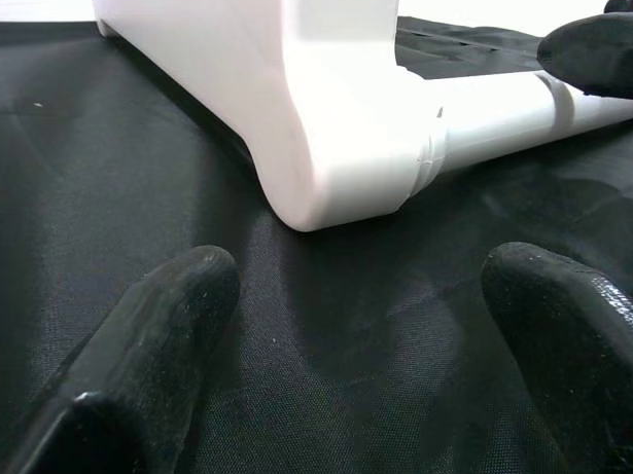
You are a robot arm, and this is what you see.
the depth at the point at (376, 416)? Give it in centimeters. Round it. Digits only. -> 10
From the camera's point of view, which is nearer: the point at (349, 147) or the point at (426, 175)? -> point at (349, 147)
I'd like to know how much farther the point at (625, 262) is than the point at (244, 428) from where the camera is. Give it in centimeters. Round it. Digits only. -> 7
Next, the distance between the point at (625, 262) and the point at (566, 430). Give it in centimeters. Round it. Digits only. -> 13
